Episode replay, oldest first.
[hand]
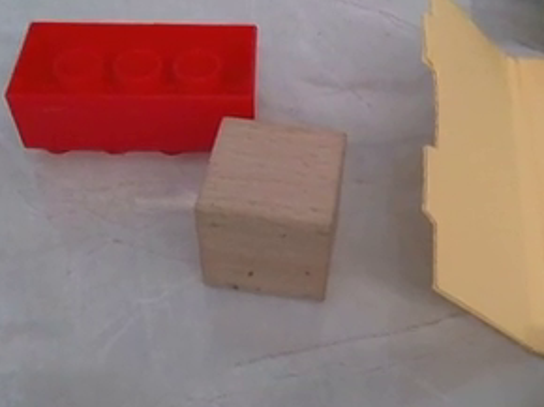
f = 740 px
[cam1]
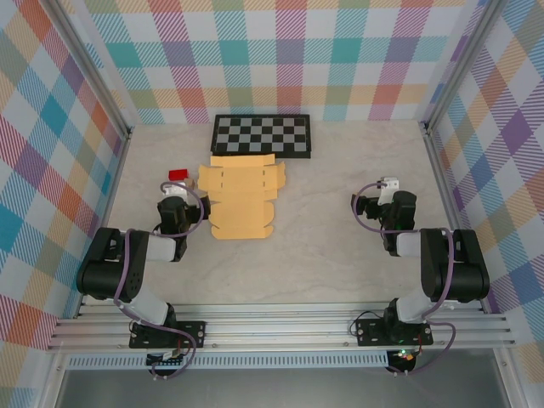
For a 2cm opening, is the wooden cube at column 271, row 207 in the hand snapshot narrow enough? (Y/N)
N

